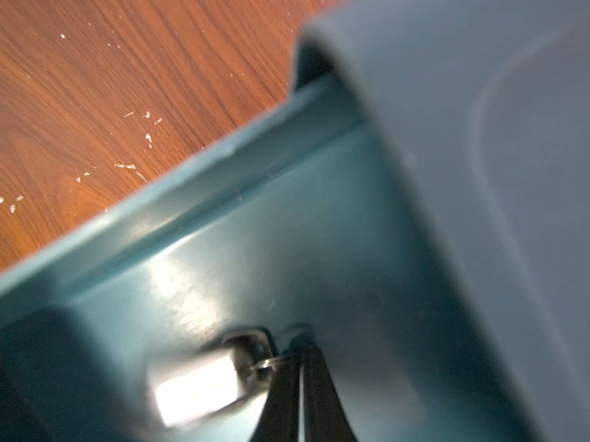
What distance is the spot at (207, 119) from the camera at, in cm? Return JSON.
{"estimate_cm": 23.0}
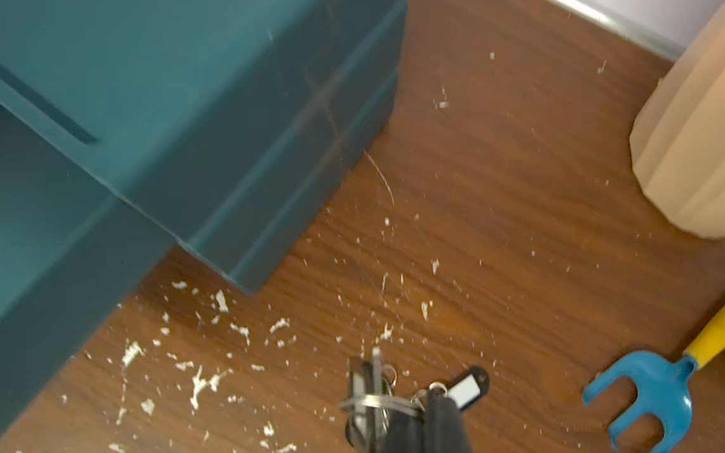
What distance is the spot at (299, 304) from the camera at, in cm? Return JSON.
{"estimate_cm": 37.9}
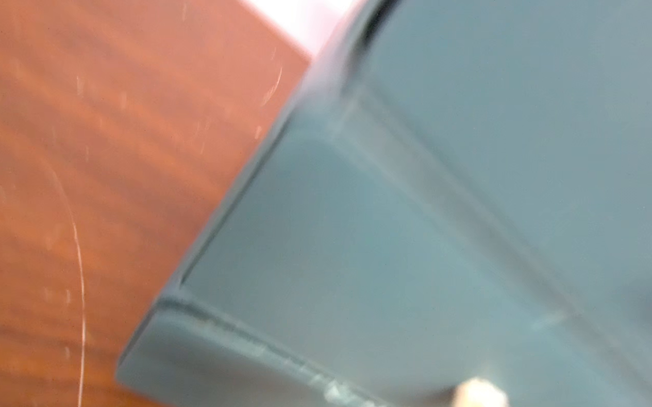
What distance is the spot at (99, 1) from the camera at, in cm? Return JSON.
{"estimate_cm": 26.5}
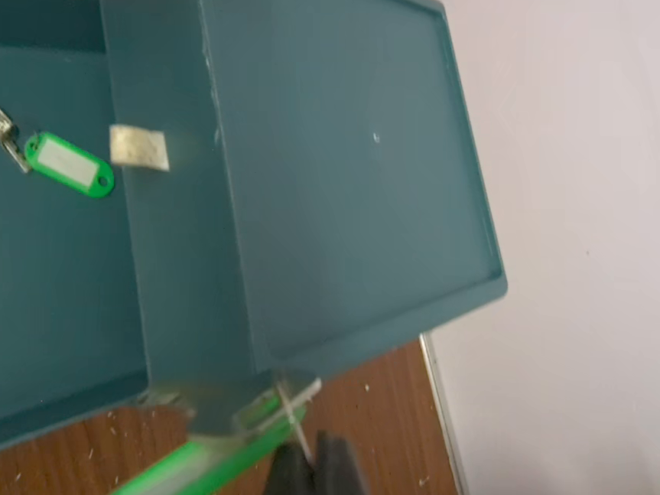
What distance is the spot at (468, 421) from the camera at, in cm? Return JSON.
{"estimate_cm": 62.3}
